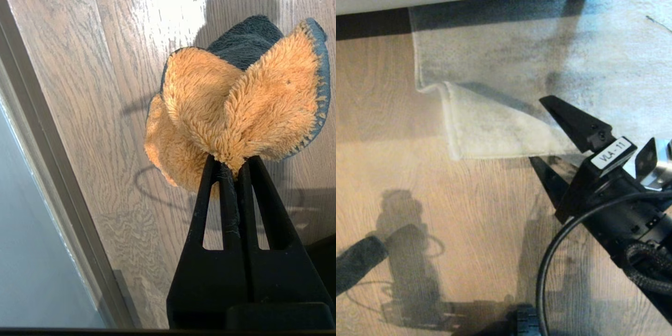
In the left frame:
### Say how far pixel (98, 151) is from pixel (201, 72). I need it in cm. Reply in plain English.
Somewhere around 38.9 cm.

### Work out how far pixel (125, 145) is from the camera's viewpoint. I need it in cm. Reply in plain English.
51.4 cm.

### I need the actual distance from pixel (187, 102) to pixel (125, 145), not the on-screen one. I need it in cm. Reply in plain English.
That's roughly 37.1 cm.

### Which is more close to camera, pixel (201, 72) or pixel (147, 251)? Reply in plain English.
Looks like pixel (201, 72).

### Looking at this photo, what's the depth of pixel (26, 275)? I need it in cm. Reply in plain English.
Its depth is about 44.5 cm.

### If you stretched a string from pixel (26, 275) straight to pixel (65, 64), how long would it be? I need it in cm. Reply in plain English.
Just about 30.1 cm.

### 100 cm: is pixel (98, 151) farther than that from the camera? Write 1 for yes and 0 for no.
0

